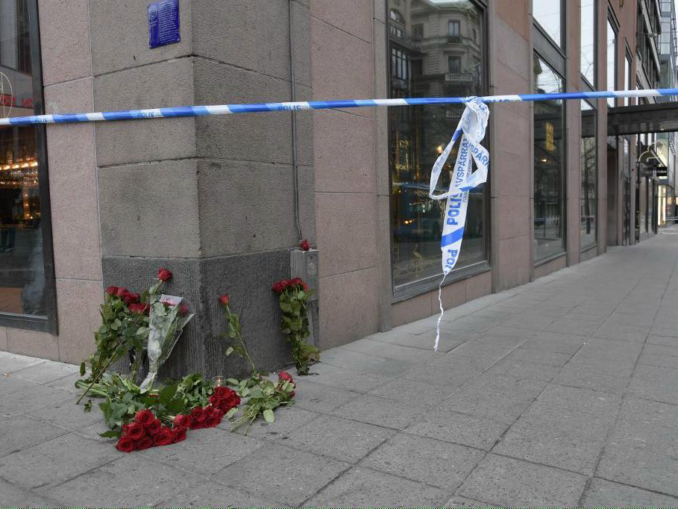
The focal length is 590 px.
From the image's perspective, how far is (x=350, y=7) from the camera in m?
6.21

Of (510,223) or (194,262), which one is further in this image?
(510,223)

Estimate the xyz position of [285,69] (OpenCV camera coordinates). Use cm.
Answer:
(-48, -164, 525)

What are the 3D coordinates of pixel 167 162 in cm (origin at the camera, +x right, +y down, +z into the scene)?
(-130, -70, 449)

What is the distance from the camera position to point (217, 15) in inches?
177

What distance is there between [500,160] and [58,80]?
24.6ft

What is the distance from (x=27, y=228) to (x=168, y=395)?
115 inches

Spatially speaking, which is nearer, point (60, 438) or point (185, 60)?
point (60, 438)

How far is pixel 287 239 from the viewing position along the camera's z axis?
17.2 ft

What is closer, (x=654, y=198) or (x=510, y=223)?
(x=510, y=223)

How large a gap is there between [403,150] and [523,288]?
4.75 meters

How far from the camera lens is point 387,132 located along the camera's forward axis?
6.92 m

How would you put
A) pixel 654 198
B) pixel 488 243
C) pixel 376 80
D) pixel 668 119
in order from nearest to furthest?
pixel 376 80
pixel 488 243
pixel 668 119
pixel 654 198

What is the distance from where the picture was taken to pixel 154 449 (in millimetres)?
3476

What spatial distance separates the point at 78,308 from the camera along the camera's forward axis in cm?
525

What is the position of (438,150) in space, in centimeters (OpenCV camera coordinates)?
(147, -153, 873)

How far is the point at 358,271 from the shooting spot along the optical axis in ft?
20.8

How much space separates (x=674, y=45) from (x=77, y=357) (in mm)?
61427

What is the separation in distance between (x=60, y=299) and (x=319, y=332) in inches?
94.2

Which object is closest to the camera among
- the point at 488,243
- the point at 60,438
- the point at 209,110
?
the point at 60,438

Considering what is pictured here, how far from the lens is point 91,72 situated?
499cm

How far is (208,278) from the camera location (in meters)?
4.42

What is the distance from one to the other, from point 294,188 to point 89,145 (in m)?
1.78
